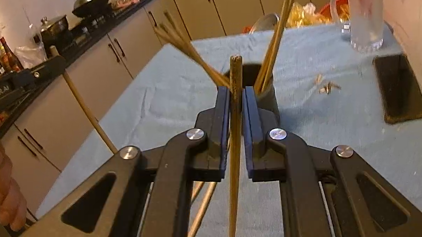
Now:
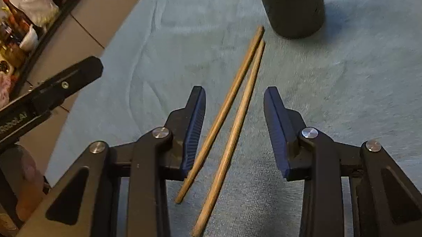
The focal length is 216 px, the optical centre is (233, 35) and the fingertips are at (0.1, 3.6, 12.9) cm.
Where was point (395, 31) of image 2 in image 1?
[337, 131]
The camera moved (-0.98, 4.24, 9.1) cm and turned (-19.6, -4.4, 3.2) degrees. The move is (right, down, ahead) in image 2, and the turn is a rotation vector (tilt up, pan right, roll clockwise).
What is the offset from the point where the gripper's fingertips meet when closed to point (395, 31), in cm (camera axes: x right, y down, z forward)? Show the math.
Same point in image 1: (337, 131)
Lens distortion: too large to triangulate
Depth by eye ≈ 20.0 cm
Right of the camera ≈ 18.9 cm
Down from the camera ≈ -0.5 cm
Offset = (right, down, depth) - fingertips = (18.9, -0.5, 20.0) - (0.1, 3.6, 12.9) = (18.8, -4.1, 7.1) cm
Would the fingertips close on that exact spot? no
